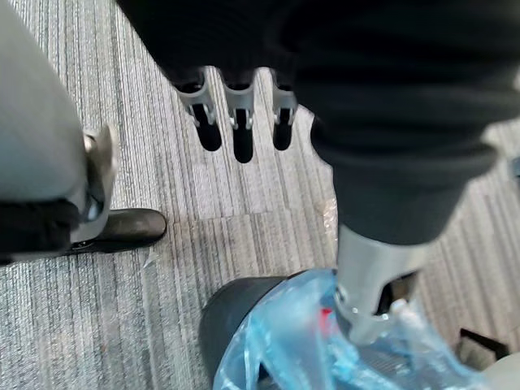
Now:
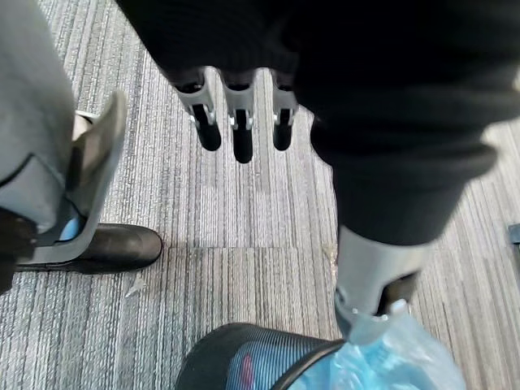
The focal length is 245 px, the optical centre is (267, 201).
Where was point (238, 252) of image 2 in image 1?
[235, 219]
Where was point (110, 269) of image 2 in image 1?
[126, 246]
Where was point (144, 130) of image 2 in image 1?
[131, 122]
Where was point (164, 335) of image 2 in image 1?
[182, 294]
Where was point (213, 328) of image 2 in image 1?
[222, 284]
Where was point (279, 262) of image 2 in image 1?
[274, 224]
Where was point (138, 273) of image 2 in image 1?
[151, 247]
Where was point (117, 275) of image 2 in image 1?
[133, 251]
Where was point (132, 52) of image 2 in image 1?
[106, 48]
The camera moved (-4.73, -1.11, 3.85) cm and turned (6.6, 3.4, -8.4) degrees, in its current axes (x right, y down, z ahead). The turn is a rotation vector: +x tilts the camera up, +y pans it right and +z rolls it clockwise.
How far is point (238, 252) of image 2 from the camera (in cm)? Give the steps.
Match in image 1: (235, 219)
Lens distortion: small
Corrected for the turn = (235, 219) rotated by (-6.6, -3.4, 8.4) degrees = (215, 242)
Shift in x = 215 - 238 = -23 px
Pixels from centre = 215 - 267 = -52 px
Depth = (focal length * move right - pixels from centre * move ahead) / shift = (245 * (-4.73) - (-52) * 3.85) / (-23) = (-1158.85 - (-200.2)) / (-23) = -958.65 / (-23) = 41.7 cm
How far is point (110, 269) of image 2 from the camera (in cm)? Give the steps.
Match in image 1: (126, 246)
Lens distortion: small
Corrected for the turn = (126, 246) rotated by (-6.6, -3.4, 8.4) degrees = (95, 254)
Shift in x = 95 - 110 = -15 px
Pixels from centre = 95 - 267 = -172 px
Depth = (focal length * move right - pixels from centre * move ahead) / shift = (245 * (-4.73) - (-172) * 3.85) / (-15) = (-1158.85 - (-662.2)) / (-15) = -496.65 / (-15) = 33.1 cm
